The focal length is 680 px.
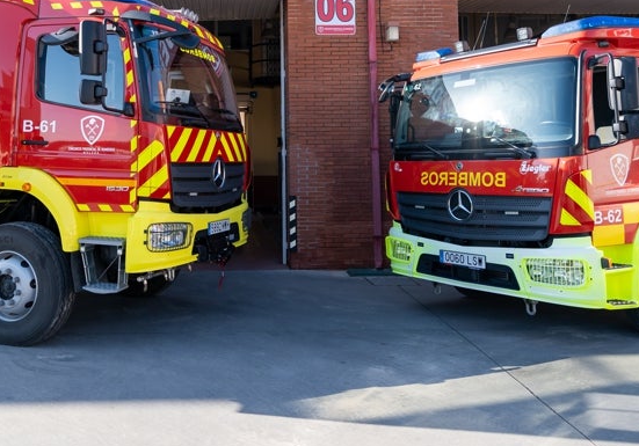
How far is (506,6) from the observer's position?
12.0 m

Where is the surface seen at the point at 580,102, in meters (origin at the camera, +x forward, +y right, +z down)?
(6.01, 2.13, -1.02)

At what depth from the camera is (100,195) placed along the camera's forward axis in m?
5.56

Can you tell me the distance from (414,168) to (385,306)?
1.66m

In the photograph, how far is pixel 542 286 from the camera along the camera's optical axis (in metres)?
6.25

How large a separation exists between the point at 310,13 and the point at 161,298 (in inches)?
185

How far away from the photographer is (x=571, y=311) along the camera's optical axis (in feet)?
25.6

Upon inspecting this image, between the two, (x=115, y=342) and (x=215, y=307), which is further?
(x=215, y=307)

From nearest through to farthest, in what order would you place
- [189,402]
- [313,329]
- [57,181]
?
1. [189,402]
2. [57,181]
3. [313,329]

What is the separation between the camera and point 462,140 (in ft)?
21.9

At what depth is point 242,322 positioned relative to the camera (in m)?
6.96

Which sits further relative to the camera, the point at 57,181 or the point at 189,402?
the point at 57,181

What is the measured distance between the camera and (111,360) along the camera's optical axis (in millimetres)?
5495

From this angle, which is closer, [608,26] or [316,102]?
[608,26]

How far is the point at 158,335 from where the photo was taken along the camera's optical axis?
6369 mm

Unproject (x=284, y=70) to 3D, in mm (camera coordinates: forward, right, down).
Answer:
(10339, -528, -2335)

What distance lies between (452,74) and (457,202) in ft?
4.23

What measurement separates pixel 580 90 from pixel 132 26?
381 cm

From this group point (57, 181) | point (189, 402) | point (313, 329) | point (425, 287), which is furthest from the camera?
point (425, 287)

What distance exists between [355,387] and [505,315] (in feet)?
9.39

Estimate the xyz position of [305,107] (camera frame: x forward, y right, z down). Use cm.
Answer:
(990, -21, -168)

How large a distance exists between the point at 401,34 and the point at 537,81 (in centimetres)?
418

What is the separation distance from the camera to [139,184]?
5.54 meters
